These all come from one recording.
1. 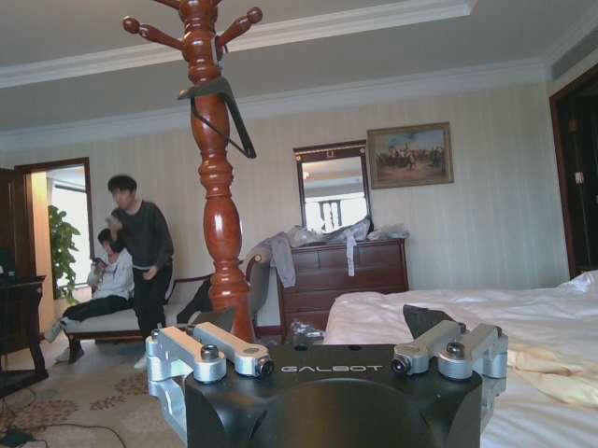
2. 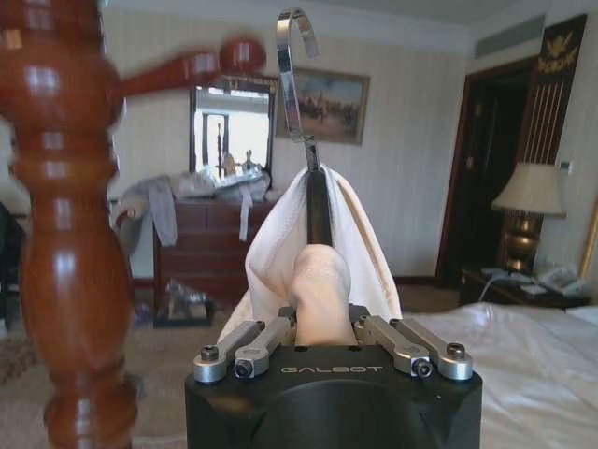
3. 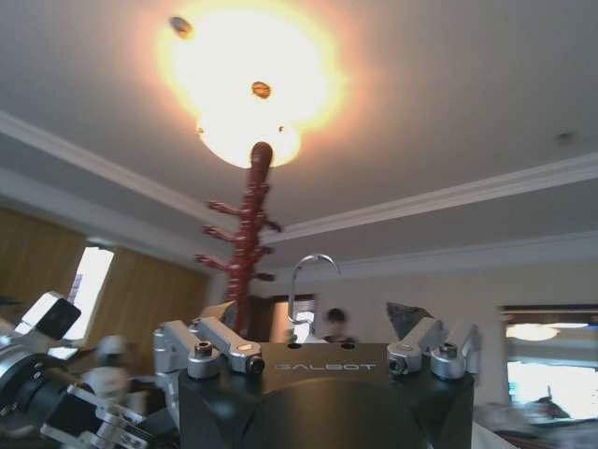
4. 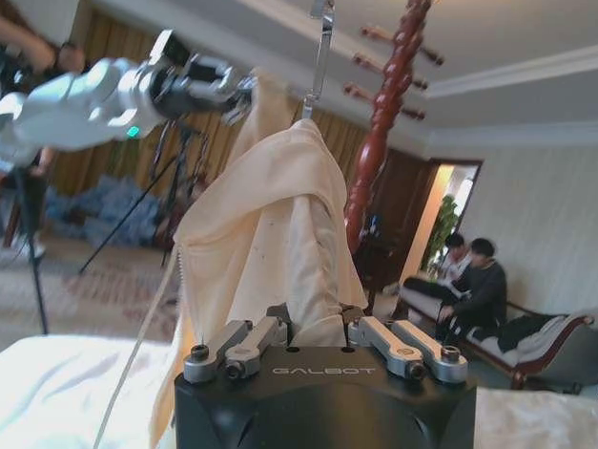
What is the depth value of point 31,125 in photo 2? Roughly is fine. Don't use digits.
twenty-five centimetres

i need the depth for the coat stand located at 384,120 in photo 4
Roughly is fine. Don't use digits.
one hundred eight centimetres

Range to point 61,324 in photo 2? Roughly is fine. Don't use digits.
twenty-eight centimetres

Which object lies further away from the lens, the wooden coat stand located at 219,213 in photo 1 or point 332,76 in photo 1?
point 332,76 in photo 1

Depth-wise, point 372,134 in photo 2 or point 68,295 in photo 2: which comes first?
point 68,295 in photo 2

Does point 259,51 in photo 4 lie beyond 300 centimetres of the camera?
yes

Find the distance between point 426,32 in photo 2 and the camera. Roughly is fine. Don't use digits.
three hundred thirty-three centimetres

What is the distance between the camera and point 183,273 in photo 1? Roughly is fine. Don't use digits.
three hundred ninety-eight centimetres

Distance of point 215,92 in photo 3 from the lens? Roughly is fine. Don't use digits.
two hundred thirty-three centimetres

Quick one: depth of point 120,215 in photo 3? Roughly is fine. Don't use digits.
four hundred forty-three centimetres

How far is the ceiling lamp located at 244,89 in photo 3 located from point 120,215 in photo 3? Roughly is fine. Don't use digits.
two hundred ninety-one centimetres

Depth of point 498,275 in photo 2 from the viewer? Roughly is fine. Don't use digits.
two hundred thirty-nine centimetres

